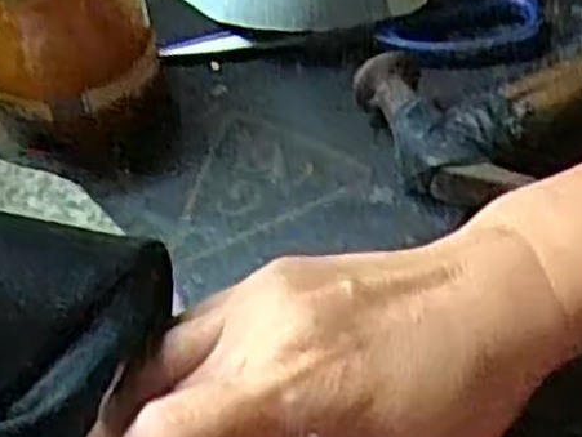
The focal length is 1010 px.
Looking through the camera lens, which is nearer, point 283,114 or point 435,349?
point 435,349

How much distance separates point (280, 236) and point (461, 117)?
3.34 inches

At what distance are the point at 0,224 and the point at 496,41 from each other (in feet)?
0.835

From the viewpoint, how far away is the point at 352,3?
462 mm

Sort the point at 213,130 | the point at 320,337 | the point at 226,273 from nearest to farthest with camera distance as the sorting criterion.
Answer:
the point at 320,337 < the point at 226,273 < the point at 213,130

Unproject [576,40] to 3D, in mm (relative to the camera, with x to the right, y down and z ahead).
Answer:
(129, -81, 451)

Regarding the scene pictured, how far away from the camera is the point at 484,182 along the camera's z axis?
375mm

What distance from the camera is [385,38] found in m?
0.465

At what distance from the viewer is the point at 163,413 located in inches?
9.90

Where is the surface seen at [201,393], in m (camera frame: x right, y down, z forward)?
(-0.022, 0.043, 0.256)

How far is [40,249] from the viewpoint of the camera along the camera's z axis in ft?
0.956

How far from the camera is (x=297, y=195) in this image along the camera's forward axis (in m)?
0.412

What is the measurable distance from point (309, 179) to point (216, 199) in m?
0.040

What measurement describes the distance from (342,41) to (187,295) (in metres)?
0.148

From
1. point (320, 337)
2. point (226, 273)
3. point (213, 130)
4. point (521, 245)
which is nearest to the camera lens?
point (320, 337)

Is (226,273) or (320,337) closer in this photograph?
(320,337)

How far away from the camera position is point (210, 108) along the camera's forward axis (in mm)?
458

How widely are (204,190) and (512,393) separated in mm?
189

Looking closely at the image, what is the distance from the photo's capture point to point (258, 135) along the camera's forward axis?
444mm

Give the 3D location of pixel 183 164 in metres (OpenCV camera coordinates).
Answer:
(-0.046, -0.023, 0.440)

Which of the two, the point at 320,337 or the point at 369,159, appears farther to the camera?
the point at 369,159

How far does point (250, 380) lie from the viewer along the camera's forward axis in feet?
0.850

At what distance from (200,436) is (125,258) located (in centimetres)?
7.0
